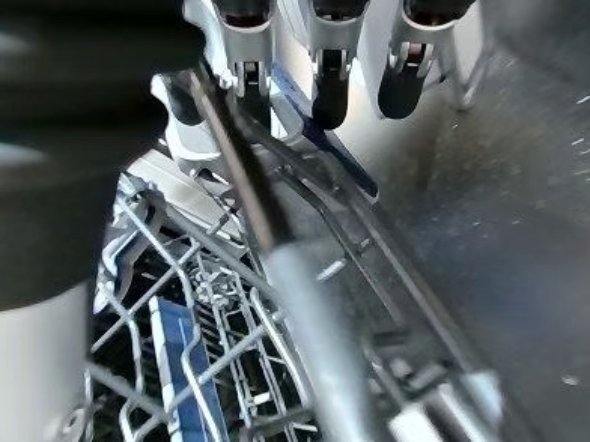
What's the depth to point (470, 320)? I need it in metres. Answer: 0.179
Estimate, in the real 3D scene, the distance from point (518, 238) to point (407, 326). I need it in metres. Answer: 0.074
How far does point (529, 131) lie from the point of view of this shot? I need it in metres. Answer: 0.166
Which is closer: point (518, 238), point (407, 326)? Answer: point (407, 326)
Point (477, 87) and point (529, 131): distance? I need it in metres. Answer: 0.031
